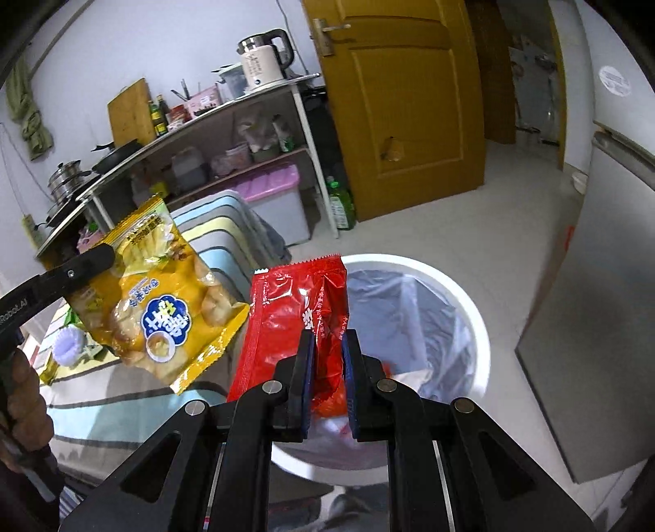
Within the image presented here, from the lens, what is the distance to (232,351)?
22.0 centimetres

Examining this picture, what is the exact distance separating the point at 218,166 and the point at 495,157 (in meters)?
2.04

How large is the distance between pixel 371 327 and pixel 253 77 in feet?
2.93

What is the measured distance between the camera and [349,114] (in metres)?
0.88

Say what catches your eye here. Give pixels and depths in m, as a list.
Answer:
- red snack wrapper (299, 311): 0.131 m
- white trash bin (463, 295): 0.218 m

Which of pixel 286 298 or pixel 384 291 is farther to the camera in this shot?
pixel 384 291

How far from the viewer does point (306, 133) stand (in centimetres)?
83.7

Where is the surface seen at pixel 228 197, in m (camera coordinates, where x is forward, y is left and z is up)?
(0.472, 0.200, 0.158)

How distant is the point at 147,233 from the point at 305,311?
12.4 centimetres

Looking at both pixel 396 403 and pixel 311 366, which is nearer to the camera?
pixel 396 403

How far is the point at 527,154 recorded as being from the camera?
1.57 m

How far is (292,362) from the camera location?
0.09 meters

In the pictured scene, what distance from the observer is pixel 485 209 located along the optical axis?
1.09 m

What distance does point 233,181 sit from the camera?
3.820 ft

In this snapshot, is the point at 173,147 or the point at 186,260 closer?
the point at 186,260

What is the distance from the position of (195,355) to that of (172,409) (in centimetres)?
6.6

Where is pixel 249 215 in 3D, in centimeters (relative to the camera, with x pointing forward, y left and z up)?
(50.7, 16.3, 12.6)

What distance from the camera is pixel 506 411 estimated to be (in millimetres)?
461
